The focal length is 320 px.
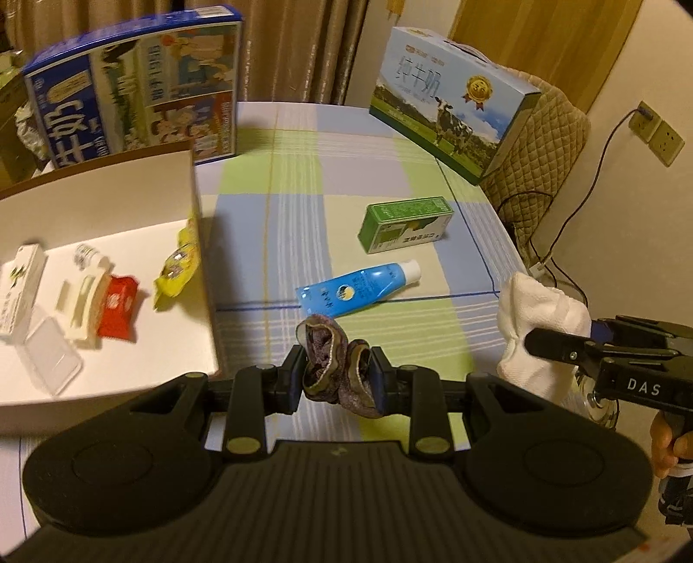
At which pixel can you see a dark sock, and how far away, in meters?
[333,368], 0.134 meters

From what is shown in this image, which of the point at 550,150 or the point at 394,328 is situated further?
the point at 550,150

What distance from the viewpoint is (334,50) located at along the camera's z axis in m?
1.134

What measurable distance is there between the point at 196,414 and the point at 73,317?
0.922ft

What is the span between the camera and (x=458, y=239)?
443 mm

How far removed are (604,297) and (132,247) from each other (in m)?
1.023

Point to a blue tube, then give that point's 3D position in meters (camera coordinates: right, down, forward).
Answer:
(360,288), at (0.023, 0.015, 0.351)

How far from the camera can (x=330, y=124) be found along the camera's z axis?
561 millimetres

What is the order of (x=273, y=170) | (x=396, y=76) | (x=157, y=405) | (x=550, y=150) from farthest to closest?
(x=550, y=150) → (x=396, y=76) → (x=273, y=170) → (x=157, y=405)

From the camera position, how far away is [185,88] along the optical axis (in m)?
0.322

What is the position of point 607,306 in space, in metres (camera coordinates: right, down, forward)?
(0.721, 0.087, 0.638)

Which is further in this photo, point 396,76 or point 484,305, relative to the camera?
point 396,76

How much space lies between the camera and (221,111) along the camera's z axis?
14.86 inches

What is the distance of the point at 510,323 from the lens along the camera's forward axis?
0.209 m

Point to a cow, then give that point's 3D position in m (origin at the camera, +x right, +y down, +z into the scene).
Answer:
(452, 125), at (0.199, -0.261, 0.498)

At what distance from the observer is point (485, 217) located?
489mm

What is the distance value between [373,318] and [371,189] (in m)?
0.214

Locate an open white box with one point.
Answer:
(191,208)

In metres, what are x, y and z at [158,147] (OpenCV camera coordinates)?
(-0.184, -0.129, 0.274)

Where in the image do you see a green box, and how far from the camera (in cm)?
(404, 224), 37.0 cm

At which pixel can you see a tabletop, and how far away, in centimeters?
(303, 208), 42.1 centimeters

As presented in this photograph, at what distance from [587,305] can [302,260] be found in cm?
82.1

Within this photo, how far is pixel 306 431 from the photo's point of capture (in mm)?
263
